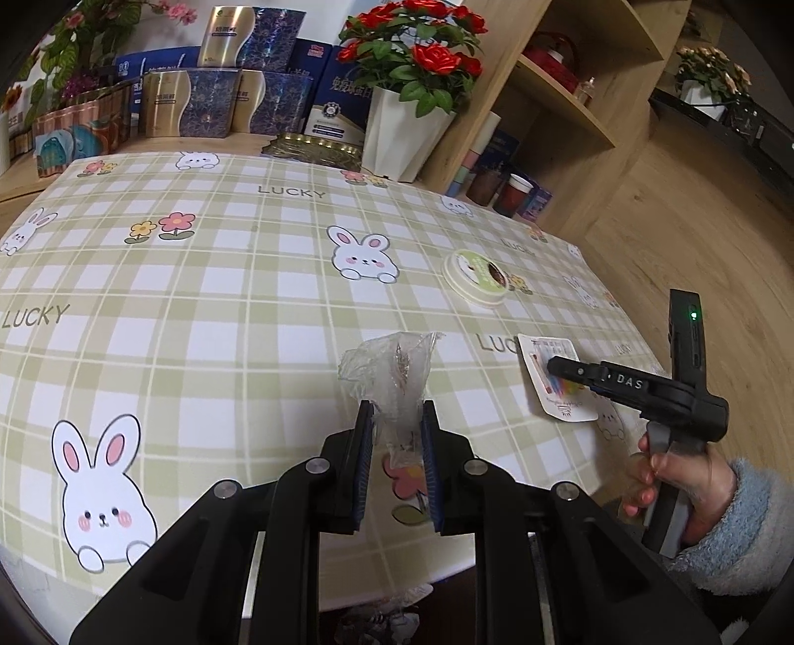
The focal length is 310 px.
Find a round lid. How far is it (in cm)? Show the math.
Pixel: (475, 276)
Edge pixels: (446, 257), (504, 297)
Span in the image = √((504 - 446)² + (297 - 257)²) = 70 px
True span ≈ 8.2 cm
Distance from the camera = focal length · true span / span in the image = 310 · 8.2 / 70 = 36.3 cm
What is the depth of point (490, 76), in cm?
42.1
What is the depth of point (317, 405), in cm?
18.7
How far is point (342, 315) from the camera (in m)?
0.246
